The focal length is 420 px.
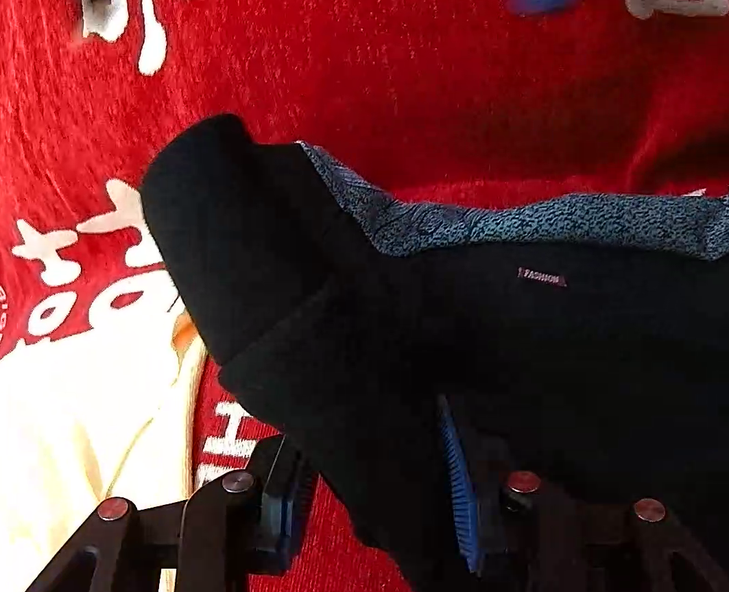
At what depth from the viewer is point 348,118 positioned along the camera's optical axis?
24.6 cm

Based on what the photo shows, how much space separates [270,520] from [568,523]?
0.06 metres

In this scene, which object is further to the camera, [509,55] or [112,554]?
[509,55]

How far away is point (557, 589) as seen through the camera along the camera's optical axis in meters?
0.05

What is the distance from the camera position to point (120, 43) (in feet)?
0.72

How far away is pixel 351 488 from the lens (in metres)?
0.10

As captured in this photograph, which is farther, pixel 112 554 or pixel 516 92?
pixel 516 92

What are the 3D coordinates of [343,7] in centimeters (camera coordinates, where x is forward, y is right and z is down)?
(19.4, -1.3, -15.8)

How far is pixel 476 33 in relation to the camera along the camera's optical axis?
0.19 metres

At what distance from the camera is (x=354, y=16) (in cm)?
19.7

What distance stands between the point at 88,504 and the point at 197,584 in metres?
0.30

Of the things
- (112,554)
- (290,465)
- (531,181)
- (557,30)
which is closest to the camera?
(112,554)

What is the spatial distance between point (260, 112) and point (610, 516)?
10.68 inches

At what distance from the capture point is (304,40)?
21.2 centimetres

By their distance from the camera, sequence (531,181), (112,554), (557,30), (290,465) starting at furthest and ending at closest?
(531,181)
(557,30)
(290,465)
(112,554)

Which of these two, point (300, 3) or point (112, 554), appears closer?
point (112, 554)

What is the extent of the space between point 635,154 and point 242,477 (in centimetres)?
27.7

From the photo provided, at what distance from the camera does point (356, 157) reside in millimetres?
265

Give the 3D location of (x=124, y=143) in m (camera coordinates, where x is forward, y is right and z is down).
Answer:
(0.283, -0.192, -0.120)

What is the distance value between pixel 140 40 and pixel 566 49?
26.7cm

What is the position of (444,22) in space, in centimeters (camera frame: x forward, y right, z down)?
(19.2, 4.2, -14.8)

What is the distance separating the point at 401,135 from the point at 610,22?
14.6cm

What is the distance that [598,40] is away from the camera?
176mm
